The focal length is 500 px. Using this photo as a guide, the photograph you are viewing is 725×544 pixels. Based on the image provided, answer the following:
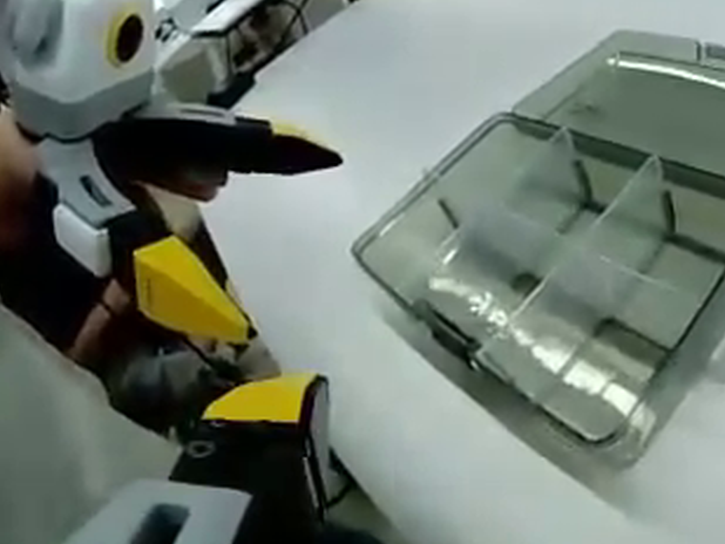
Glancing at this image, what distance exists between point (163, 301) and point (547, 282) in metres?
0.136

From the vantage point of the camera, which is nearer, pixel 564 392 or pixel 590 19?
pixel 564 392

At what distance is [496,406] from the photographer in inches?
8.21

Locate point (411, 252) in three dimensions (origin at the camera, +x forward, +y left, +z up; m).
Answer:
(0.268, -0.027, 0.011)

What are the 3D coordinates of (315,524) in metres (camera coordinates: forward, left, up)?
(0.092, 0.014, -0.051)

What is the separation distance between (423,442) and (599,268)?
11.1cm

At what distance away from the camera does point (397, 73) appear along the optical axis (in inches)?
18.95

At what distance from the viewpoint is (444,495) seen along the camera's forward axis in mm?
197

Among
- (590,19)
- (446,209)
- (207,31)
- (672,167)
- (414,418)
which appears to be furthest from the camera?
(207,31)

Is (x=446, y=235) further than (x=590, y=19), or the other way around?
(x=590, y=19)

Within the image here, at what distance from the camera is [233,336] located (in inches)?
6.56

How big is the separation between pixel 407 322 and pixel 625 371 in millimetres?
120

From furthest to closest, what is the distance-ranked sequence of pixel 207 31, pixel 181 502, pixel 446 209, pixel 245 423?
pixel 207 31, pixel 446 209, pixel 245 423, pixel 181 502

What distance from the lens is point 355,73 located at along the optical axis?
0.543 metres

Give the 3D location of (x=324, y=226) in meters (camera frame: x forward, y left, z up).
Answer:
(0.370, 0.028, 0.033)

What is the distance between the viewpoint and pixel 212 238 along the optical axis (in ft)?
1.530

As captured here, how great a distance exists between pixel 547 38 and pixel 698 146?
0.732 feet

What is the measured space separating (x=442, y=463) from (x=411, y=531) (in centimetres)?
3.5

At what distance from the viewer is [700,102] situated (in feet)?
0.722

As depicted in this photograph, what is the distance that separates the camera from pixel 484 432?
0.670 feet

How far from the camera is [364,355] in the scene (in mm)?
271

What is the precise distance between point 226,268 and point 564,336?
30.1cm

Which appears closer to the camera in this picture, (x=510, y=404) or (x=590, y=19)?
(x=510, y=404)
